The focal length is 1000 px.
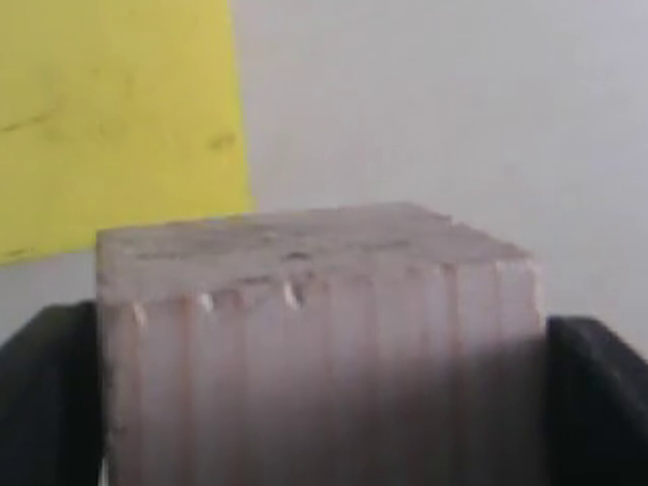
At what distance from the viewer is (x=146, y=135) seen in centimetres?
20.7

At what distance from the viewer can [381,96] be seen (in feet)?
1.214

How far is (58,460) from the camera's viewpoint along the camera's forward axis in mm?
104

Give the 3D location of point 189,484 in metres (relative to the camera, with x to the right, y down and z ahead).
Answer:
(-0.013, 0.023, 0.103)

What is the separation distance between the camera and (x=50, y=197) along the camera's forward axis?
0.665 ft

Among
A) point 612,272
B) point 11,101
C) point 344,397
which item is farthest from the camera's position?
point 612,272

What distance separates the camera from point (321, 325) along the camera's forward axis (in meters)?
0.106

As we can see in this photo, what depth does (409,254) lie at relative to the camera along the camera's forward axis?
117 mm

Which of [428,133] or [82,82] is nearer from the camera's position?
[82,82]

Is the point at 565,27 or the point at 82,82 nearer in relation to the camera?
the point at 82,82

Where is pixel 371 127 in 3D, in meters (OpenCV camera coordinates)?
(0.018, -0.043, 0.371)

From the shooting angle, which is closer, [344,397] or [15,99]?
[344,397]

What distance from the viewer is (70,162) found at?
0.203m

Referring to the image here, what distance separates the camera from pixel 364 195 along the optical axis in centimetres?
37.5

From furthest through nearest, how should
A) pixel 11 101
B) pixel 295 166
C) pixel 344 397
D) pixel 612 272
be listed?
pixel 612 272 > pixel 295 166 > pixel 11 101 > pixel 344 397

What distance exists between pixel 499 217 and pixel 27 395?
0.315 m

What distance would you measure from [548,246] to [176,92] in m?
0.233

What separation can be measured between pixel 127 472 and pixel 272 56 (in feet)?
0.878

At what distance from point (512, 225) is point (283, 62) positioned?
0.114m

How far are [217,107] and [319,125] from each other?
0.156 meters

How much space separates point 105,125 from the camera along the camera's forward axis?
20.4 centimetres

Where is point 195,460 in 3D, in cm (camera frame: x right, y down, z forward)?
(-1.3, 2.1, 10.3)
